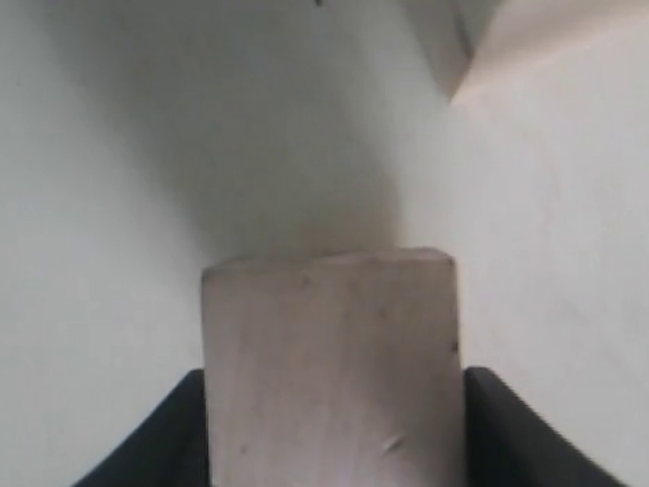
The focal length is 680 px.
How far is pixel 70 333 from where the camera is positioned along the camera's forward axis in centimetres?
16.0

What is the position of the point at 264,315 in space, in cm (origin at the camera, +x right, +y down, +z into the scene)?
(-0.9, 1.0, 9.9)

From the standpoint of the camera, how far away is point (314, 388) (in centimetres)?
9.8

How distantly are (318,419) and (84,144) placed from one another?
0.306ft

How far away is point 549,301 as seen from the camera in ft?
0.479

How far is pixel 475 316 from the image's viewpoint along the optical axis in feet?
0.485

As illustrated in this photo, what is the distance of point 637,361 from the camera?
0.474 ft

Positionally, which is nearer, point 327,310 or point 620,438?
point 327,310

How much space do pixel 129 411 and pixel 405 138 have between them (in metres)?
0.088

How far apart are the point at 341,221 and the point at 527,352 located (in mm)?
49

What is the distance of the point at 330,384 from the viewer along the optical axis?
0.098 m

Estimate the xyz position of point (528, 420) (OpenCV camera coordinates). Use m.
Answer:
(0.028, 0.024, 0.095)

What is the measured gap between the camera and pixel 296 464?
8.6 centimetres

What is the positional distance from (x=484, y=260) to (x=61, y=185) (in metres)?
0.096

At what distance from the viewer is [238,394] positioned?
0.099 metres

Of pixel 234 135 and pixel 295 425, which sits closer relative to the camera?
pixel 295 425

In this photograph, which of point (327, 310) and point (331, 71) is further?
point (331, 71)

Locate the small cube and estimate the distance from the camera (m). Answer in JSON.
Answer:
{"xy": [334, 388], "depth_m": 0.098}
